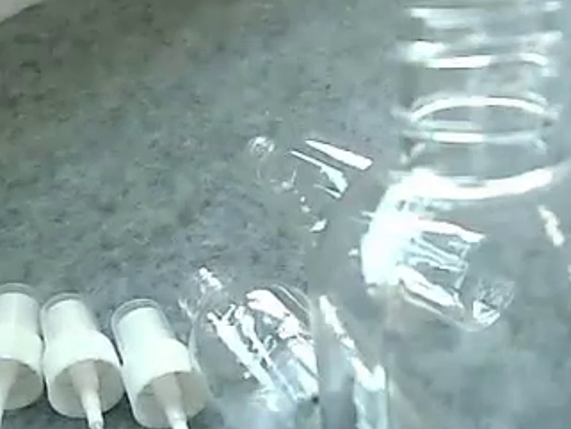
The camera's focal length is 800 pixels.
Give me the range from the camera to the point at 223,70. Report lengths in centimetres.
About 40.5 centimetres

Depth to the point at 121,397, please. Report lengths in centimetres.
About 25.9 centimetres

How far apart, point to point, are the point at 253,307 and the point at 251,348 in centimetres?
About 1.9 centimetres

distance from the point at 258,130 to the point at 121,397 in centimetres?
About 14.4 centimetres

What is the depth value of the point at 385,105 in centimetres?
About 35.6 centimetres

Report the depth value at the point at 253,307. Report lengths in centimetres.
About 27.5 centimetres

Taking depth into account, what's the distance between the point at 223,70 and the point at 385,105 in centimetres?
About 9.0 centimetres

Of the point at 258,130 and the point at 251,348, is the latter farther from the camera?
No

